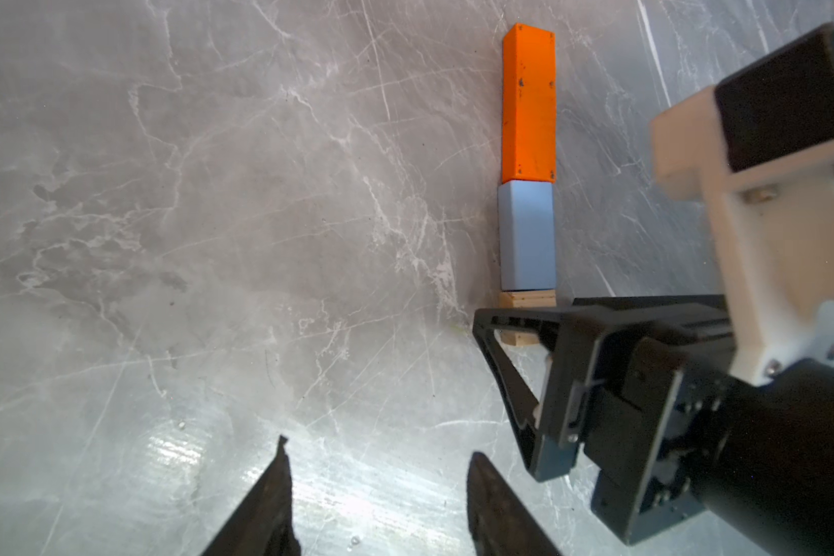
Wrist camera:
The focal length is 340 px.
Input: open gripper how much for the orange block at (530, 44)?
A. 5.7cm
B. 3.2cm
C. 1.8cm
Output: B
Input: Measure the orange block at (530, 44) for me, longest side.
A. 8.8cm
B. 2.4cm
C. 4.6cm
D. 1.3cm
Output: A
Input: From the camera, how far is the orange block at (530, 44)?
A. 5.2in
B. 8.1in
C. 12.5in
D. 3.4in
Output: B
